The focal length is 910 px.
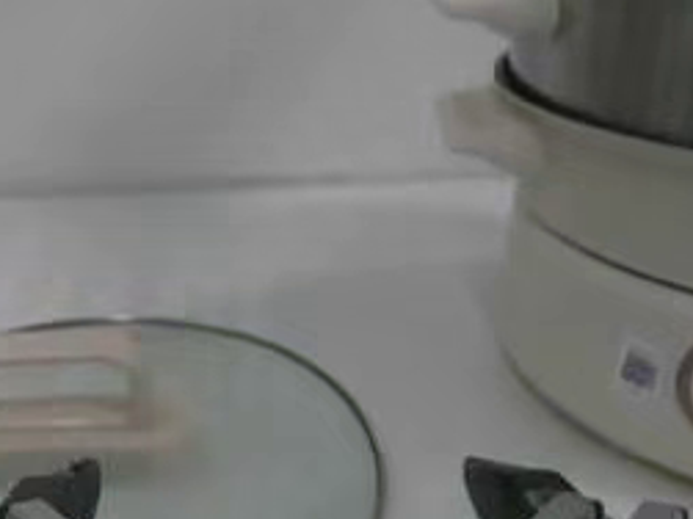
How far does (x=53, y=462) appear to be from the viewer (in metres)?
0.389

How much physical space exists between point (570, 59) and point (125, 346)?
216 millimetres

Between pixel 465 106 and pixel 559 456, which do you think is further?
pixel 465 106

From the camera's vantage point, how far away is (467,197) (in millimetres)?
715

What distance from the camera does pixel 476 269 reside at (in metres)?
0.599

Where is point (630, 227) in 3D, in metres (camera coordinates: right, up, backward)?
(0.110, 0.012, -0.372)

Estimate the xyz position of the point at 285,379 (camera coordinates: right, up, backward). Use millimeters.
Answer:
(-32, -62, -466)

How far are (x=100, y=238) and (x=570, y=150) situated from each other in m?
0.375

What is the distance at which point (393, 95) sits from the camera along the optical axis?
2.378ft

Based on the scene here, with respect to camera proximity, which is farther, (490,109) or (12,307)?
(12,307)

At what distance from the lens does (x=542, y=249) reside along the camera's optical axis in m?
0.426

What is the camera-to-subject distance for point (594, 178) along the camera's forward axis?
1.240ft

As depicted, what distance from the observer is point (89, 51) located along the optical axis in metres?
0.688

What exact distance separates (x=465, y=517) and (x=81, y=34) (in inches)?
18.98

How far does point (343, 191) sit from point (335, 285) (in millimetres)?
172

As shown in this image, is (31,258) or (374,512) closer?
(374,512)

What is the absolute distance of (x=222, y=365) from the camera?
0.479 m

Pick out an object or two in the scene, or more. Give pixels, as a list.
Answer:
- glass cover [202, 437]
